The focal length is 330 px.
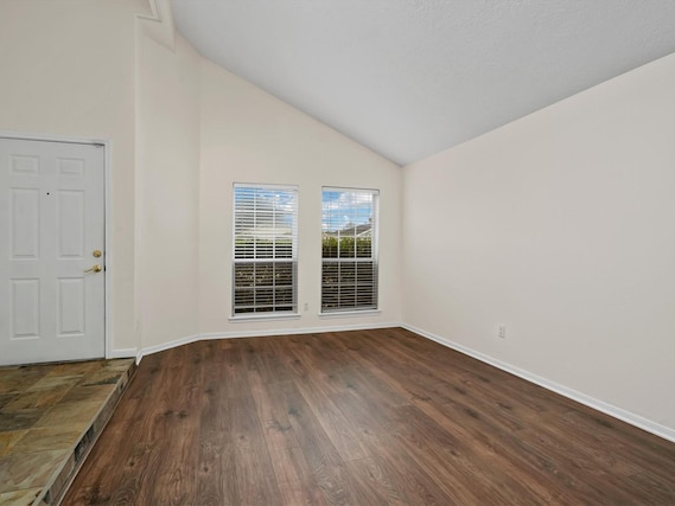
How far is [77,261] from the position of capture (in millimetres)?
2944

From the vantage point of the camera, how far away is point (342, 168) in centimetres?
479

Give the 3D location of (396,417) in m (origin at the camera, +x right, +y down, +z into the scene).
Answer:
(0.41, 1.17, 2.38)

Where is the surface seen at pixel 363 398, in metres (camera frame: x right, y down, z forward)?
(0.20, 1.16, 2.66)

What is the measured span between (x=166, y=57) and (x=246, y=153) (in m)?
1.33

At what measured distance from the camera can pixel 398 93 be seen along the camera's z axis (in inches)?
136

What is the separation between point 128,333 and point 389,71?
3522mm

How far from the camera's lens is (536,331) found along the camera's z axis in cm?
307

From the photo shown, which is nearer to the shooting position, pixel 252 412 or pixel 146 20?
pixel 252 412

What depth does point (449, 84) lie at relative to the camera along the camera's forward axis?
3.06 metres

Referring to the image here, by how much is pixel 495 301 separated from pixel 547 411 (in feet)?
3.92

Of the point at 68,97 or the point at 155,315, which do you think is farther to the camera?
the point at 155,315

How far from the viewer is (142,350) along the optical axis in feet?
11.3

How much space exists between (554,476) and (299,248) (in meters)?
3.50

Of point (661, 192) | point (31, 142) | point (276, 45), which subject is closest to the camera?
point (661, 192)

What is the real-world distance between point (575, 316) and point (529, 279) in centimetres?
49

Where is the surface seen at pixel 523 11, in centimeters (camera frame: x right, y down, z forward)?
(118, -154, 218)

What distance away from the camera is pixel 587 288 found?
2682 mm

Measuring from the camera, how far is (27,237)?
9.24ft

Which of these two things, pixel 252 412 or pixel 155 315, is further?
pixel 155 315

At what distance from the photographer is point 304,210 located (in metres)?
4.61

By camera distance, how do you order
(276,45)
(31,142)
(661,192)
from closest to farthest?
(661,192)
(31,142)
(276,45)

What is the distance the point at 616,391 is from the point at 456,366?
1.25 m
